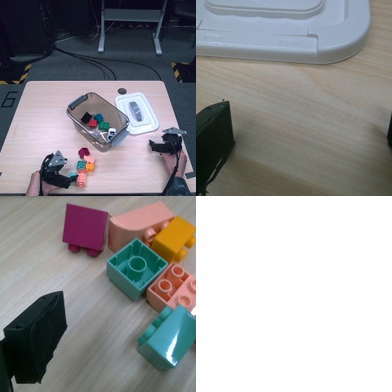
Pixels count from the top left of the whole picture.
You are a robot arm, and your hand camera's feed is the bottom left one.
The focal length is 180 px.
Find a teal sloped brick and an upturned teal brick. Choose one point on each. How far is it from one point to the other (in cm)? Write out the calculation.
Teal sloped brick: at (169, 338), depth ≈ 10.3 cm
Upturned teal brick: at (135, 268), depth ≈ 13.5 cm
Difference across the image ≈ 4.8 cm
Depth difference = 13.5 - 10.3 = 3.2 cm
Distance = √(difference across the image² + depth difference²) = √(4.8² + 3.2²) = 5.8 cm
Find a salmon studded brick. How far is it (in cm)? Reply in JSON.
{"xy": [180, 287], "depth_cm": 12.6}
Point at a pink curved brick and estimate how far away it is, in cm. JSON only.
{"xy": [139, 225], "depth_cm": 13.1}
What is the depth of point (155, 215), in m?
0.136
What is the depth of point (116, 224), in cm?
12.9
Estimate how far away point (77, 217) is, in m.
0.135
